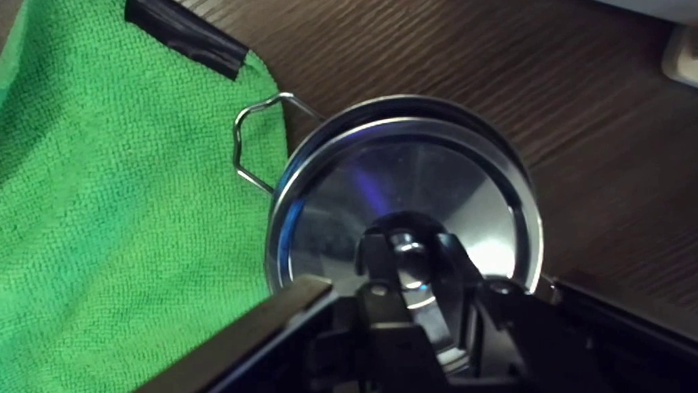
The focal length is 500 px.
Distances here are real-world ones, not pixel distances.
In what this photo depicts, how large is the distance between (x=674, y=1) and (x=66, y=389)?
0.964 ft

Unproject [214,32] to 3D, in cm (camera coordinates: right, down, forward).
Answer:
(-5.3, -6.4, 19.7)

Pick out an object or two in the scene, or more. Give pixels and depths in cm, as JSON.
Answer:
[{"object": "pot", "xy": [408, 108], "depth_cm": 18.0}, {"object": "silvery lid", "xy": [346, 197], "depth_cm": 18.7}]

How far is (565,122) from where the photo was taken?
0.701 ft

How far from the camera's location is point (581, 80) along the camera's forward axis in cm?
21.0

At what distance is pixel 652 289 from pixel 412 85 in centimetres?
14.5

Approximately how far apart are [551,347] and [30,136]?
0.21 metres

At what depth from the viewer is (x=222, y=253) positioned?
219 millimetres

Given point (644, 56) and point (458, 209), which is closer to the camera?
point (458, 209)

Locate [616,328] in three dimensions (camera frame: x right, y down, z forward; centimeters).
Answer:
(6.1, 3.0, 11.5)

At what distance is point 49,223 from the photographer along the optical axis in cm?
19.9

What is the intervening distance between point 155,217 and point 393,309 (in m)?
0.14

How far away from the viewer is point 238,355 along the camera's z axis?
0.10m

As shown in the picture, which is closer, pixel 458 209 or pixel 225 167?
pixel 458 209

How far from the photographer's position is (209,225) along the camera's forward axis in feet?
0.71

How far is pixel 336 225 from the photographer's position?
0.19 m

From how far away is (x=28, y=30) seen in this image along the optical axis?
188mm

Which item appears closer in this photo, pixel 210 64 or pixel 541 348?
pixel 541 348
